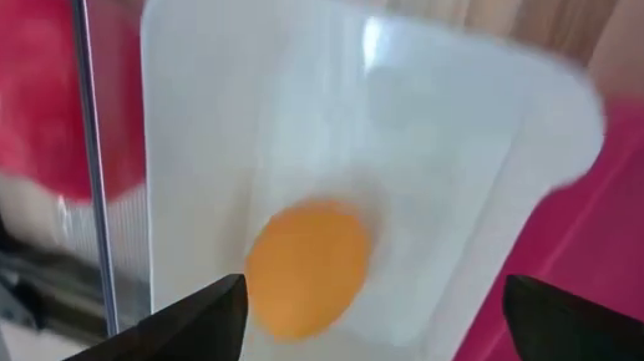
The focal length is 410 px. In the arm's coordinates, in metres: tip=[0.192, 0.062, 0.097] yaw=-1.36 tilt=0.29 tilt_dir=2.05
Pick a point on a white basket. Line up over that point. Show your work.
White basket: at (459, 158)
Where the gripper would land: (418, 179)
Gap right in the image: about 0.018 m
Gap up in the image: about 0.012 m
Image right, in the arm's axes = (cos(yaw), sin(yaw)) = (cos(-1.36), sin(-1.36)) = (0.209, -0.978)
Image up, in the arm's axes = (-sin(yaw), cos(yaw)) = (0.978, 0.209)
Move = gap right * image right + gap up * image up = 0.018 * (0.209, -0.978) + 0.012 * (0.978, 0.209) = (0.015, -0.015) m
Goal = tip + move = (0.192, 0.062) + (0.015, -0.015) = (0.207, 0.047) m
Distance to move = sqrt(0.015^2 + (-0.015)^2) = 0.021 m
Lined up before the move (within 0.02 m)? 0.021 >= 0.02, so no
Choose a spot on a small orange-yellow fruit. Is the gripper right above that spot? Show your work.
Small orange-yellow fruit: at (308, 267)
Where the gripper would land: (418, 179)
Gap right in the image: about -0.044 m
Gap up in the image: about -0.034 m
Image right, in the arm's axes = (cos(yaw), sin(yaw)) = (cos(-1.36), sin(-1.36)) = (0.209, -0.978)
Image up, in the arm's axes = (-sin(yaw), cos(yaw)) = (0.978, 0.209)
Move = gap right * image right + gap up * image up = -0.044 * (0.209, -0.978) + (-0.034) * (0.978, 0.209) = (-0.042, 0.036) m
Goal = tip + move = (0.192, 0.062) + (-0.042, 0.036) = (0.150, 0.098) m
Distance to move = sqrt((-0.042)^2 + 0.036^2) = 0.055 m
Lined up (within 0.02 m)? 0.055 >= 0.02, so no
